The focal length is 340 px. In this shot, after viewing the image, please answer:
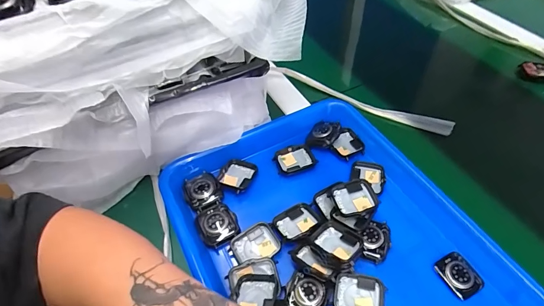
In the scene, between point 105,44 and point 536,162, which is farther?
point 536,162

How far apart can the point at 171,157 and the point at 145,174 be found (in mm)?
34

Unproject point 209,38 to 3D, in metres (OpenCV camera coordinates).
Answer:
(-0.056, -0.104, 0.315)

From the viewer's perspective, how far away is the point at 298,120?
16.90 inches

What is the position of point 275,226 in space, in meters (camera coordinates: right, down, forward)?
(0.004, 0.075, 0.342)

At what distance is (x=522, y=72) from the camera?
498 mm

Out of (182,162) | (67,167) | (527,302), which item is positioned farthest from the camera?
(182,162)

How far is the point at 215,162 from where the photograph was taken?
40.0cm

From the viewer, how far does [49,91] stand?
28.8cm

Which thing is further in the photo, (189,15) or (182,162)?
(182,162)

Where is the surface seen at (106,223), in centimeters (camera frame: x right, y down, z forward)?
(-13.1, 5.6, 27.9)

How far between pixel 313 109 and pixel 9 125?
30.2 cm

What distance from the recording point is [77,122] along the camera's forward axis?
0.31m

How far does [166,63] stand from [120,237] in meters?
0.16

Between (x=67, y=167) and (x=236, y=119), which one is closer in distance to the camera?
(x=67, y=167)

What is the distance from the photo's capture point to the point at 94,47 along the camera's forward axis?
292mm

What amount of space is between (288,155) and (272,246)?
115 mm

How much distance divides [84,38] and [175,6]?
78mm

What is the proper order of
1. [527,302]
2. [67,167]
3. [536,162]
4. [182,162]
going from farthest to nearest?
[536,162] > [182,162] > [67,167] > [527,302]

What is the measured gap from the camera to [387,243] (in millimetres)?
323

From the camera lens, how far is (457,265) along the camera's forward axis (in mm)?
301

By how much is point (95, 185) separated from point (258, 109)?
198 millimetres

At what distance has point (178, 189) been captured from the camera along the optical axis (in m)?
0.38
